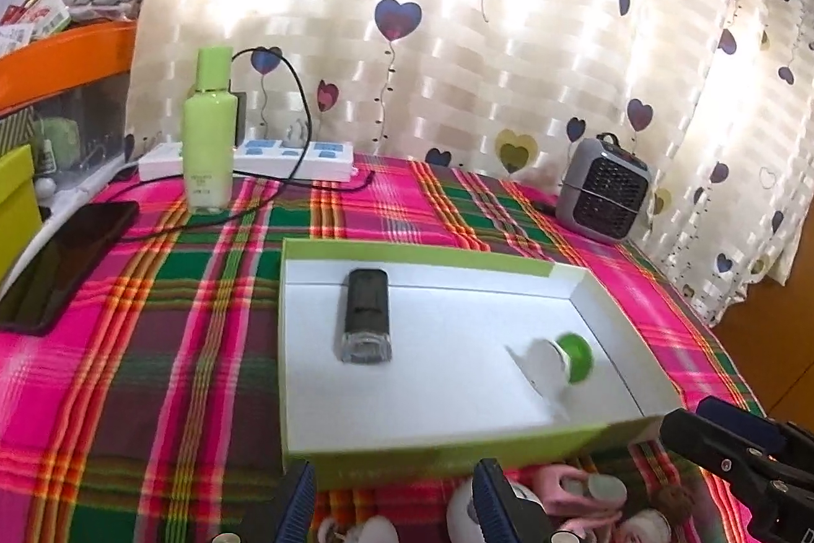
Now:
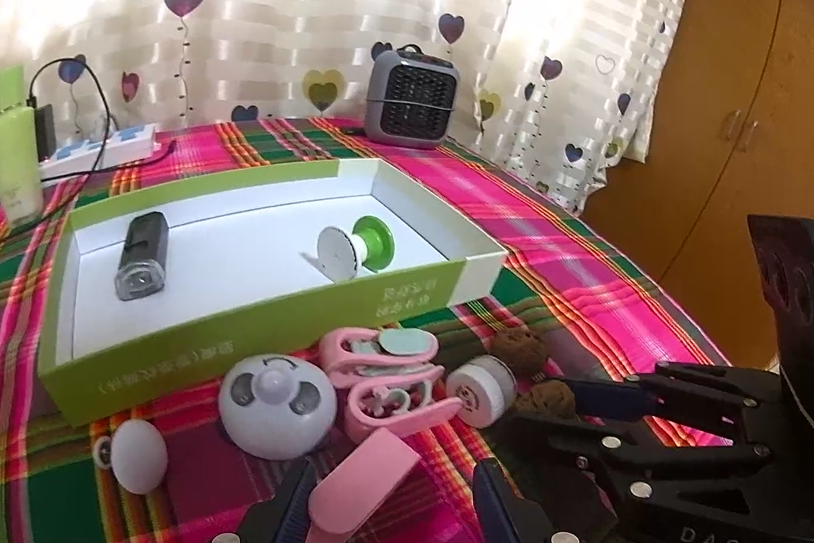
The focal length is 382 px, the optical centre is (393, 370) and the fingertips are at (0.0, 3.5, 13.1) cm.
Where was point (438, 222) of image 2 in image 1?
[635, 360]
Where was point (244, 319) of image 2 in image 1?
[488, 447]
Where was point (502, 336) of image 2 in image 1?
[666, 491]
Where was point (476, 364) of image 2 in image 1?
[646, 517]
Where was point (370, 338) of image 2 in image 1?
[579, 478]
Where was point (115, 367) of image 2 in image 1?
[363, 462]
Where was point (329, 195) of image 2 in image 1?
[534, 292]
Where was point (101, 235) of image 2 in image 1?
[313, 272]
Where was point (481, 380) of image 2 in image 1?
[651, 536]
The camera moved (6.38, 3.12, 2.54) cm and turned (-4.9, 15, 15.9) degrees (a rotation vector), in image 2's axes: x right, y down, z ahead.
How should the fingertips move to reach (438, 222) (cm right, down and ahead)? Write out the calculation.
Match in image 1: (635, 360)
Lens distortion: too large to triangulate
Depth ~ 25.0 cm
Right of the camera ~ 3.1 cm
Down from the camera ~ -10.3 cm
From the fingertips = (right, down, depth) - fingertips = (3.1, -10.3, 25.0) - (0.0, 3.5, 13.1) = (3.1, -13.8, 11.9) cm
Between the fingers? no
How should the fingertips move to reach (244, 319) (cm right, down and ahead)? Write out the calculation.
Match in image 1: (488, 447)
Lens distortion: too large to triangulate
Depth ~ 14.0 cm
Right of the camera ~ -5.8 cm
Down from the camera ~ -2.0 cm
From the fingertips = (right, down, depth) - fingertips = (-5.8, -2.0, 14.0) - (0.0, 3.5, 13.1) = (-5.8, -5.5, 0.9) cm
Between the fingers? no
